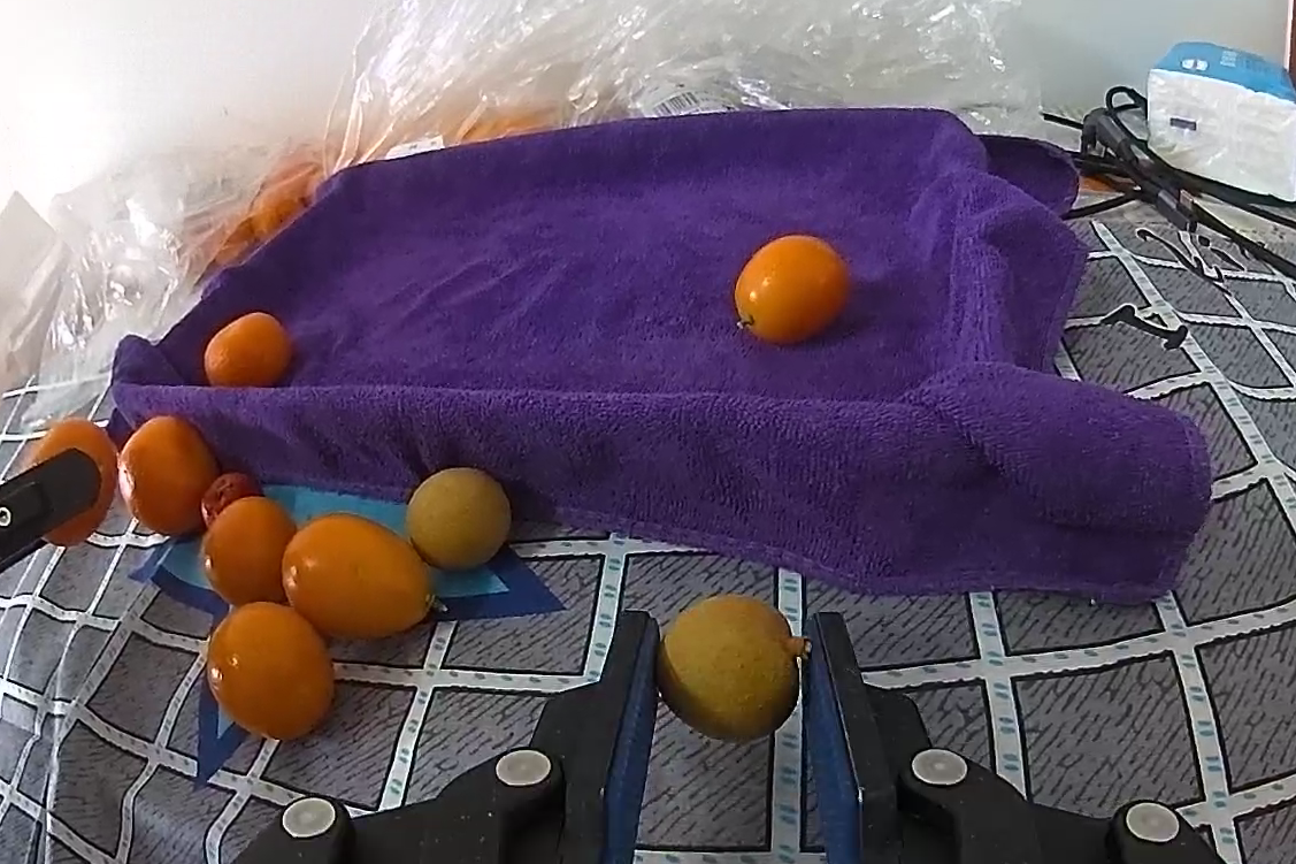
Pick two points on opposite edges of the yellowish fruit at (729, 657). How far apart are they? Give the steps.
Real span ~ 2.3 cm
Opposite edges: (719, 739), (737, 595)
Span in pixels = sqrt((737 - 719)**2 + (739 - 595)**2) = 145 px
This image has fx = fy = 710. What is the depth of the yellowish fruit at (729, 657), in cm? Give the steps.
Depth = focal length * real span / span in pixels = 710 * 2.3 / 145 = 11.3 cm
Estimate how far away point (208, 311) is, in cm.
25.9
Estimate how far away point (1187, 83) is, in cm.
26.9
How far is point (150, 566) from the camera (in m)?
0.188
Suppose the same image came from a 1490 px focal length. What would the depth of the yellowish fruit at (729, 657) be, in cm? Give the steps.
Depth = focal length * real span / span in pixels = 1490 * 2.3 / 145 = 23.6 cm
